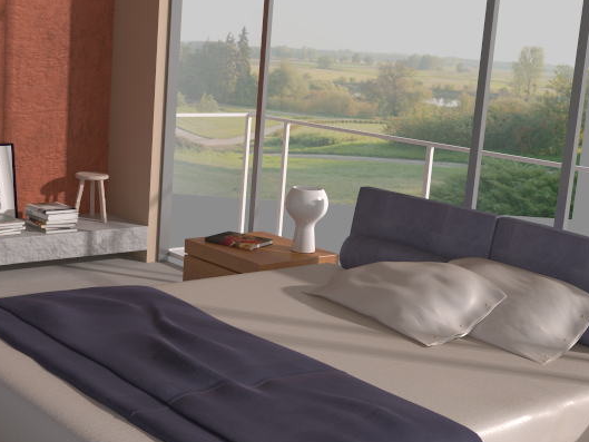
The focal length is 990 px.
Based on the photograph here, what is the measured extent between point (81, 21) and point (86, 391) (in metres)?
4.59

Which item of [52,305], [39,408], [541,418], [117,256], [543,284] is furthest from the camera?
[117,256]

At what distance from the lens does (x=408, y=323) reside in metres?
3.92

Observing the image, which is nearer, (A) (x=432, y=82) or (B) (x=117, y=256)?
(B) (x=117, y=256)

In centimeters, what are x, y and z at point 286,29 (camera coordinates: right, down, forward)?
(-20, -454, 2350)

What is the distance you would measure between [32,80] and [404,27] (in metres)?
17.7

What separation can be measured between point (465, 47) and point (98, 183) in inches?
709

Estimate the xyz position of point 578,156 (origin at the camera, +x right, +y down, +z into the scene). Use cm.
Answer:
(676, -154, 2441)

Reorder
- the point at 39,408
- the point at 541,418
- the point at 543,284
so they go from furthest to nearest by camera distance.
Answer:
the point at 543,284 → the point at 541,418 → the point at 39,408

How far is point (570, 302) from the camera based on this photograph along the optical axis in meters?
3.94

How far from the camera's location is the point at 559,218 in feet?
15.6

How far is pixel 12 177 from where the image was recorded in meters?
6.84

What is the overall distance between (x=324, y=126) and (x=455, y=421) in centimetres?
405

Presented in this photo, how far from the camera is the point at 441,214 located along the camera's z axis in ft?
15.4

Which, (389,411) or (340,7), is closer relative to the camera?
(389,411)

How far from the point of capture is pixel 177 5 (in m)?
6.85

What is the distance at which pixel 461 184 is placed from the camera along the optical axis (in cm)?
2441

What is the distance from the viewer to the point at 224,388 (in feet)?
9.98

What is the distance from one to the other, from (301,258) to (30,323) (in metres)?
1.83

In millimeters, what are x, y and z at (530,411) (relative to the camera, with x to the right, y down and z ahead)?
(748, 607, 3228)

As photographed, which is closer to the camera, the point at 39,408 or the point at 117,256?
the point at 39,408

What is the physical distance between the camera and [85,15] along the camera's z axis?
7.05 m

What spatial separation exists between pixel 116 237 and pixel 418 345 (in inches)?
141
